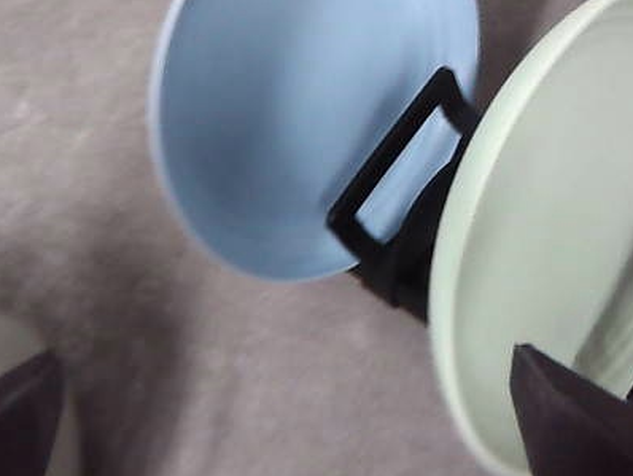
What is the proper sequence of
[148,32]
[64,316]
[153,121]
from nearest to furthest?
[153,121] < [64,316] < [148,32]

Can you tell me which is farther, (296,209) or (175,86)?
(296,209)

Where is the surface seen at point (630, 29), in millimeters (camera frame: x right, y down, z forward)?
(112, -74, 259)

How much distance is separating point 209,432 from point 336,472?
0.08 metres

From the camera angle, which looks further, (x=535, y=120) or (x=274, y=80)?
(x=274, y=80)

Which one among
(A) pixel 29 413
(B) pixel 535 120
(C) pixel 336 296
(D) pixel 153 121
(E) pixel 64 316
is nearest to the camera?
(A) pixel 29 413

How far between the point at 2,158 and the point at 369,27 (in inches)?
14.05

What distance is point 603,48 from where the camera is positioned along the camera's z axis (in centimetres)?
25.5

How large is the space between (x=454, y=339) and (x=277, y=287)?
0.22 meters

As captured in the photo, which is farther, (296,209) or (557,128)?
(296,209)

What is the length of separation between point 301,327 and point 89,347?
0.15 m

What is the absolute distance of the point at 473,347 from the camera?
0.837 ft

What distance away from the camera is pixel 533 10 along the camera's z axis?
0.46 m

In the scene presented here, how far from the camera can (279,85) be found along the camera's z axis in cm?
36.0

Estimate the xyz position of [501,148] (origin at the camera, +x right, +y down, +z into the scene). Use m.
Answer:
(0.055, -0.027, 0.215)

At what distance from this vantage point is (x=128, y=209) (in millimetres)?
514

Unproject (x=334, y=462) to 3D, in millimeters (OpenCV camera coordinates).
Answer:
(9, 119, 391)

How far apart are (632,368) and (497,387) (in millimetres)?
97

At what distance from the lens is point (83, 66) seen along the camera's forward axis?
59.5cm

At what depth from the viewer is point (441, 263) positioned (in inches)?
8.99

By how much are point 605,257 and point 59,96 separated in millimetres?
453

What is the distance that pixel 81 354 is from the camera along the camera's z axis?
47.6 cm

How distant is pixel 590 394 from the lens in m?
0.11
